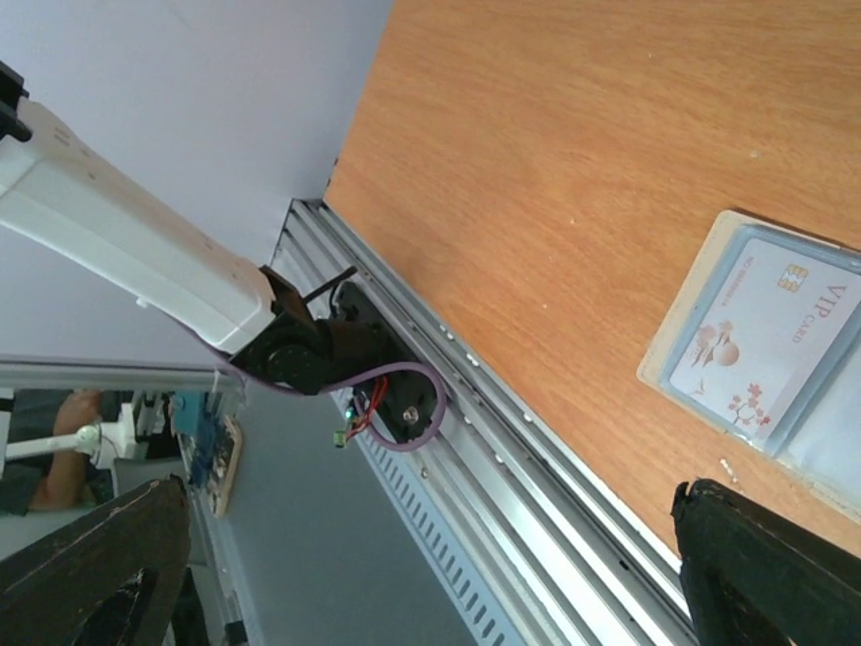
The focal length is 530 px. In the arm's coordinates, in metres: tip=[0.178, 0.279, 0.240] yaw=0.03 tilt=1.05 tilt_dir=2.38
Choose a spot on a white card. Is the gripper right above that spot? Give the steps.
White card: at (784, 303)
Where the gripper would land: (818, 464)
Offset right in the image ≈ -0.002 m
Offset up in the image ≈ 0.073 m
Image right, in the arm's axes = (cos(yaw), sin(yaw)) = (cos(0.03), sin(0.03)) = (1.000, 0.030)
Image up, in the arm's axes = (-sin(yaw), cos(yaw)) = (-0.030, 1.000)
Move = offset right × image right + offset up × image up = -0.002 × (1.000, 0.030) + 0.073 × (-0.030, 1.000) = (-0.004, 0.073) m
Target = tip + move = (0.178, 0.279) + (-0.004, 0.073) = (0.174, 0.352) m
Length of the move = √((-0.004)² + 0.073²) = 0.073 m
Lined up (within 0.02 m)? 0.073 ≥ 0.02, so no
